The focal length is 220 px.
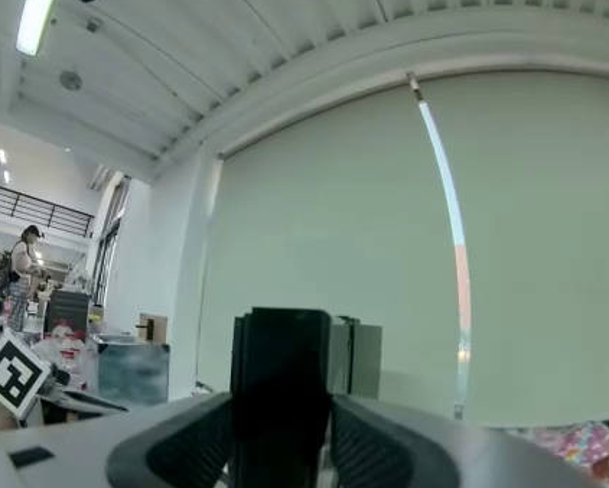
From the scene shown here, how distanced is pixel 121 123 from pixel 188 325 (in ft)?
7.320

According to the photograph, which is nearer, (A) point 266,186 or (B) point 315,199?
(B) point 315,199

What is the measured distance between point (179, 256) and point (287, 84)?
1.567 metres

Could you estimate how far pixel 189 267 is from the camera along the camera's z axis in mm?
1585

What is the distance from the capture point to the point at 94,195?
5.065 metres

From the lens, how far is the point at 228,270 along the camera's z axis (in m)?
1.532

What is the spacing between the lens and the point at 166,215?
1.909m

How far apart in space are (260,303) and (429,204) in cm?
109.2

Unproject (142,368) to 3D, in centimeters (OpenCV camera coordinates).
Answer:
(-109.0, 80.5, 106.7)

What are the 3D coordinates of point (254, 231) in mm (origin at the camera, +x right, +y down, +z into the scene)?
(-348, -91, 1518)

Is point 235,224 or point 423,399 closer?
point 423,399

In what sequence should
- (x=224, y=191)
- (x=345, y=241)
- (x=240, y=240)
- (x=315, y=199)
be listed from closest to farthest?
(x=345, y=241)
(x=315, y=199)
(x=240, y=240)
(x=224, y=191)

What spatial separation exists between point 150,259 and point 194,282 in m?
0.704

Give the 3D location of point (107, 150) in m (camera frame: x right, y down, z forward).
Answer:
(-2.180, -1.174, 1.886)

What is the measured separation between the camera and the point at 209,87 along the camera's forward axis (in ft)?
5.423

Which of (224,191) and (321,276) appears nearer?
(321,276)

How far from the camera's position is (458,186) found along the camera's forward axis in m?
0.961

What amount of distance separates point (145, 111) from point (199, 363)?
2429 mm

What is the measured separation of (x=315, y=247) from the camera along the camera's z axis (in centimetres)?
123.8

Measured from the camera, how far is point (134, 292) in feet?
6.171

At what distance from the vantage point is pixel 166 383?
1.186 metres

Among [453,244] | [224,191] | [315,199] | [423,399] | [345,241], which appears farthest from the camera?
[224,191]

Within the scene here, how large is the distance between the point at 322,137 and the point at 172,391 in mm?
2133
